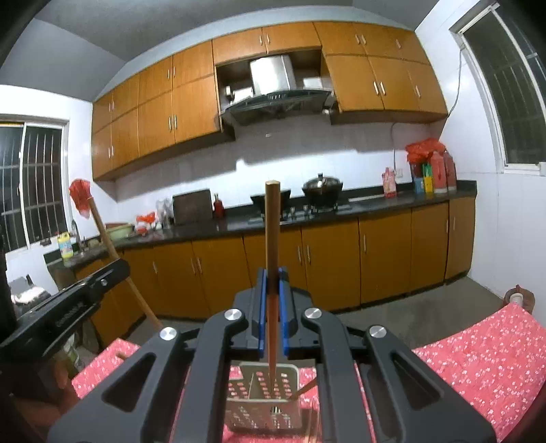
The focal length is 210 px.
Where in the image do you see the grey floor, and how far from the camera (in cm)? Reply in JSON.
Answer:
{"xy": [426, 313], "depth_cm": 107.7}

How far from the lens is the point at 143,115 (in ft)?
4.790

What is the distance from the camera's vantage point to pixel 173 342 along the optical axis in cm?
6.1

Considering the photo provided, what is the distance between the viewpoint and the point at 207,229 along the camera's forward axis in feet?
4.909

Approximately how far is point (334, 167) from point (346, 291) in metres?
1.048

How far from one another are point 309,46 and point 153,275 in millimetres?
2271

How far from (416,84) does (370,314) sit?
1943 mm

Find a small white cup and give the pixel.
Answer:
[516,298]

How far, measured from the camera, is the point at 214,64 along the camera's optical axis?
1.331 m

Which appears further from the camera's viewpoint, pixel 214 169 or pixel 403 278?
pixel 214 169

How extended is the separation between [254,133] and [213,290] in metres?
1.373

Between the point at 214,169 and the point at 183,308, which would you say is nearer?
the point at 183,308

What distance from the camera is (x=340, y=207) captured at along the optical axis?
1.457 metres

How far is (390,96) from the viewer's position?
125.4 cm

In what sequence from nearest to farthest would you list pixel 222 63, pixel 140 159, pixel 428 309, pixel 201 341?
pixel 201 341, pixel 428 309, pixel 222 63, pixel 140 159

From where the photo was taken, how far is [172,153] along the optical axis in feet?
5.656

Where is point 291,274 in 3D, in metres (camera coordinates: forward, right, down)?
(1.363, 0.126, 0.347)

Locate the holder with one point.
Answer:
(264, 413)

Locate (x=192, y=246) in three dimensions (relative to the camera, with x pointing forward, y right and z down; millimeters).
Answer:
(1395, -557, 173)

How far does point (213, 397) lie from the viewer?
0.134ft
